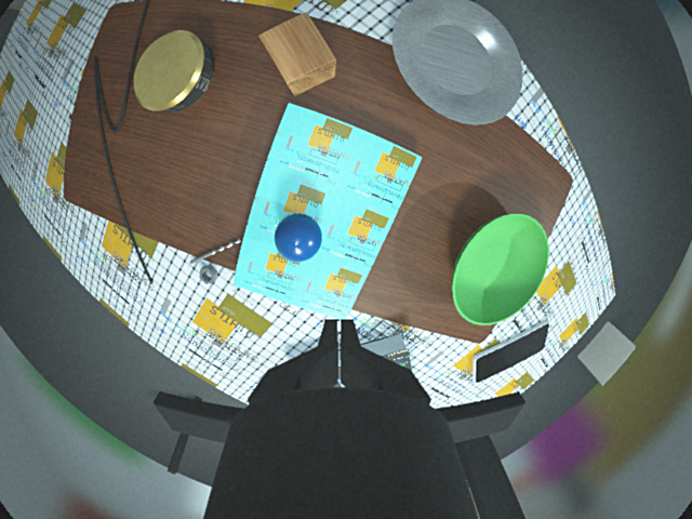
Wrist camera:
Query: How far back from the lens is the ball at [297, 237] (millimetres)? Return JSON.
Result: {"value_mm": 206}
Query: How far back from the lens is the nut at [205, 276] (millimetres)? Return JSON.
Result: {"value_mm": 277}
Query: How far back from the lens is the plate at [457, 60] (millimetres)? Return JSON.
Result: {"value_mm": 197}
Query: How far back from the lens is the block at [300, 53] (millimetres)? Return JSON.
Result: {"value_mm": 155}
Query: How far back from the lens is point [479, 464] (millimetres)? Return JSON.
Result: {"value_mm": 893}
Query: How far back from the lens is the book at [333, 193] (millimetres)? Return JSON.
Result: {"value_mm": 235}
